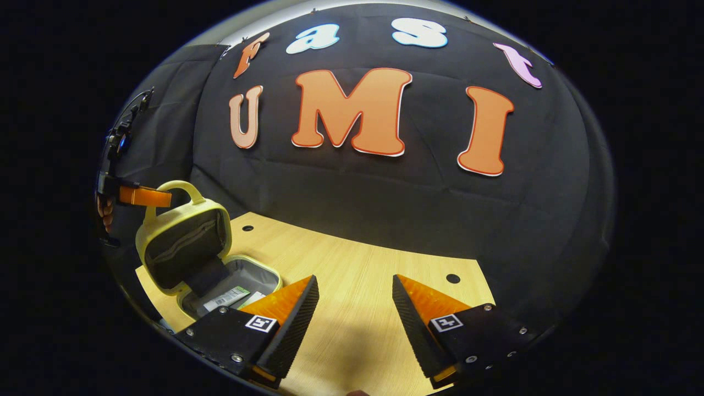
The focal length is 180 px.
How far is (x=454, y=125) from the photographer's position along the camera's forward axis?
367 mm

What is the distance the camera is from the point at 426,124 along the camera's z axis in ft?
1.283

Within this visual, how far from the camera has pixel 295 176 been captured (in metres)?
0.595

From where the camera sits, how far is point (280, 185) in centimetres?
63.7

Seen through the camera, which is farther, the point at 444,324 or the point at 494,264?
the point at 494,264

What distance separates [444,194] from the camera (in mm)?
464

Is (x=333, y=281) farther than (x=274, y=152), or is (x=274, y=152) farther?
(x=274, y=152)

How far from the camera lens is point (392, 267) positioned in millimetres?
526

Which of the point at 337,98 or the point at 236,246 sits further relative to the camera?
the point at 236,246

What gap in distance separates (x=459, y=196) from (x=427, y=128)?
23.5 cm

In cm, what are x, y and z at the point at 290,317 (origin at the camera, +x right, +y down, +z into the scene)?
(-3.8, 7.6, 7.9)

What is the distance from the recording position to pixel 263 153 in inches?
23.30

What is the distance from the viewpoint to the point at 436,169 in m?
0.439

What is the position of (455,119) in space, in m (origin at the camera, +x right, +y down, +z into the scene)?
(0.264, -0.249, 0.357)

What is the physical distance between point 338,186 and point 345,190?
0.092 ft

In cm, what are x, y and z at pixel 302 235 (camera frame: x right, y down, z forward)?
(-20.4, 14.2, 66.2)

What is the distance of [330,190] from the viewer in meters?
0.575

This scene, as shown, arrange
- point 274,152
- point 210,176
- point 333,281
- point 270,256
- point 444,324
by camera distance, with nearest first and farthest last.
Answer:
point 444,324
point 333,281
point 270,256
point 274,152
point 210,176

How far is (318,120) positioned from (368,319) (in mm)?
627

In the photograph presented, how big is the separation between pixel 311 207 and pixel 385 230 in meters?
0.284

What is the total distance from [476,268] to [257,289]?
0.723 m

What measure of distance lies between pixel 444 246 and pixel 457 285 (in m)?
0.166

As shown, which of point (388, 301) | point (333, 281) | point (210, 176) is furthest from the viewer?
point (210, 176)
